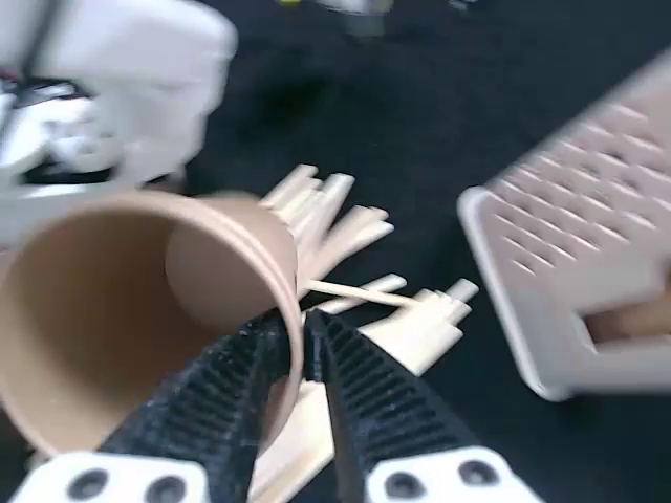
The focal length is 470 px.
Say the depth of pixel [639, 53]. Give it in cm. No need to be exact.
41 cm.
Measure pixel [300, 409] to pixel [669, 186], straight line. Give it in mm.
193 mm.
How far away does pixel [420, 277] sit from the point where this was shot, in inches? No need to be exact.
11 in.
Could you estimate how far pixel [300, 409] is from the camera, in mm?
244 mm.
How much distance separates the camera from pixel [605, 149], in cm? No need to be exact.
21 cm.
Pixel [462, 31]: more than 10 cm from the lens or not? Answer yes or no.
Yes.
